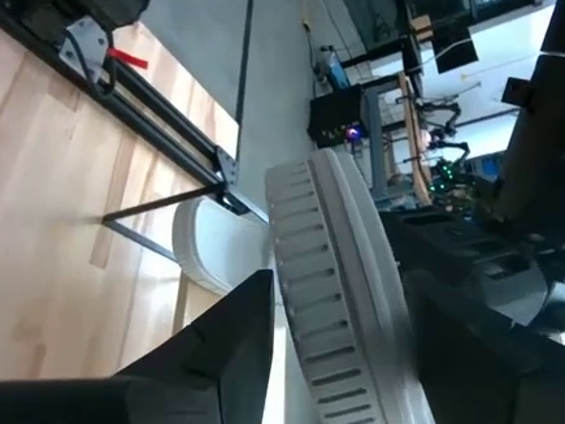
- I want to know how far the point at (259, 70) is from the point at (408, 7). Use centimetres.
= 224.1
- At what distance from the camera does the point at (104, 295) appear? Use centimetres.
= 50.5
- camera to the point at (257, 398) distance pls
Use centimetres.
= 8.3
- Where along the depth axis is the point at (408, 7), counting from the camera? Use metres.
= 4.352
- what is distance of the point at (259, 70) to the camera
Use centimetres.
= 310.4
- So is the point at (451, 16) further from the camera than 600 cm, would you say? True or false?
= false
